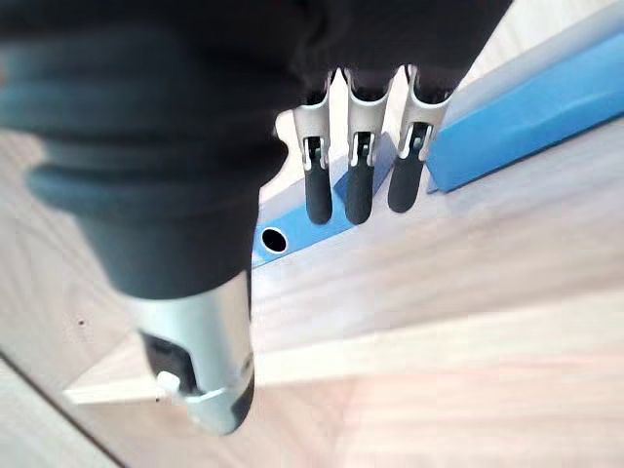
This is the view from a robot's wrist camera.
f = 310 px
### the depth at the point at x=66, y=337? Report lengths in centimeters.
30.7

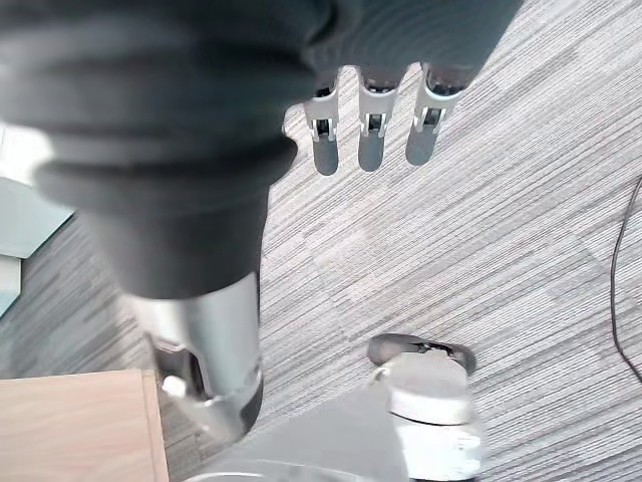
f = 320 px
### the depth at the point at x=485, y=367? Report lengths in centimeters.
50.4

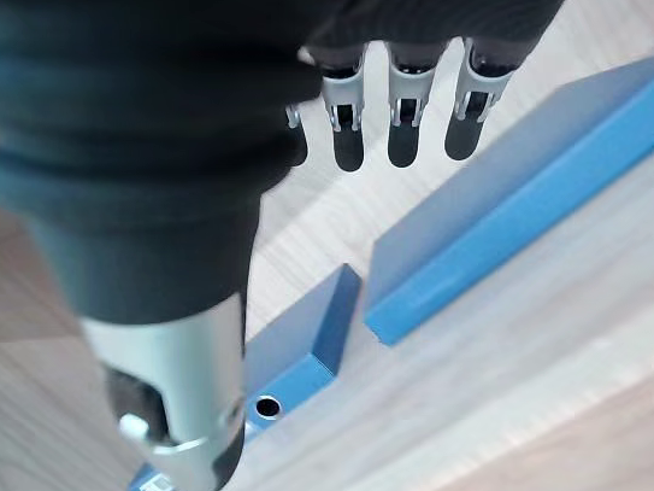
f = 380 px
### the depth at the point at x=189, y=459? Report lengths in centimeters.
7.9

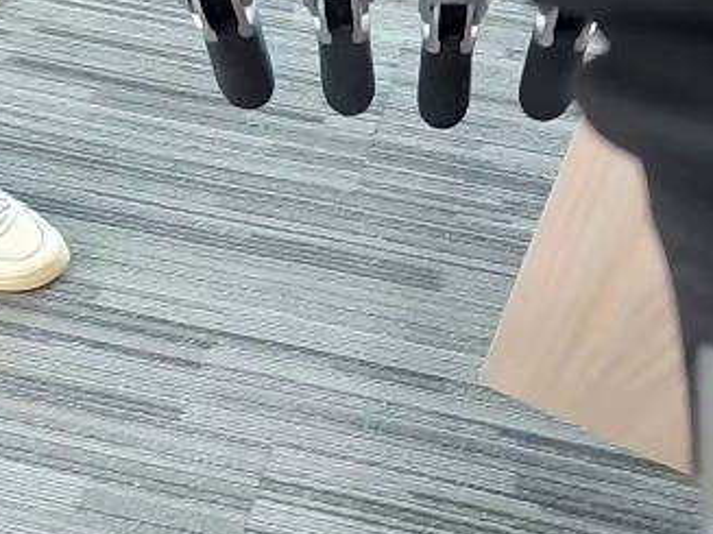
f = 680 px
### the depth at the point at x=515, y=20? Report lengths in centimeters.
77.3

